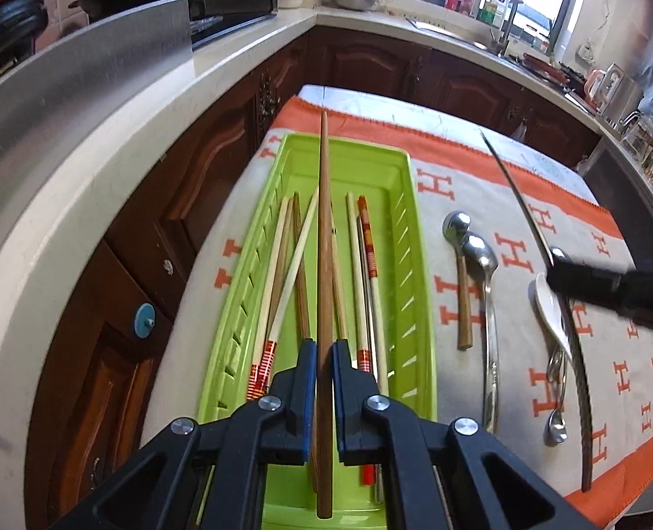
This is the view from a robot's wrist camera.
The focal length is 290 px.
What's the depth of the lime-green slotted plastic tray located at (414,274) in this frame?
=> around 189 millimetres
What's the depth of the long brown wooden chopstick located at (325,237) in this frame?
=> around 148 millimetres
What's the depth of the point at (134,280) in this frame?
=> around 223 millimetres
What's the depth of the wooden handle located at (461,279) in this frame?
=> around 232 millimetres
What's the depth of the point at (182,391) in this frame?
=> around 156 millimetres
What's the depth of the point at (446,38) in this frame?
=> around 616 millimetres
